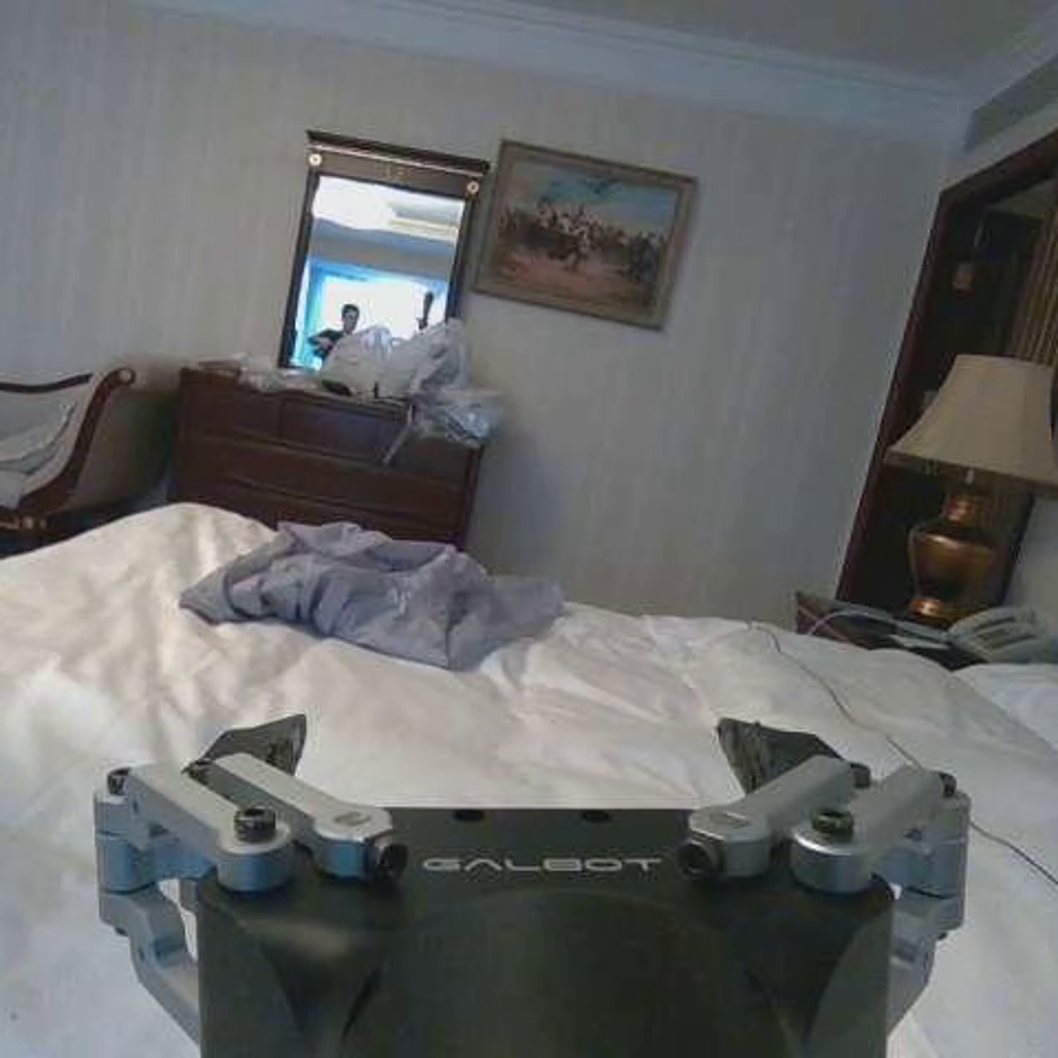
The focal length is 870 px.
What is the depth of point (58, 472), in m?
3.05
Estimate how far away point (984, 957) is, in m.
0.58
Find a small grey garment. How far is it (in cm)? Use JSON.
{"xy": [408, 600], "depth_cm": 123.7}
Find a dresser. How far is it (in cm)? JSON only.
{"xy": [276, 457], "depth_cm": 322.7}
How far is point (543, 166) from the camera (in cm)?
349.6
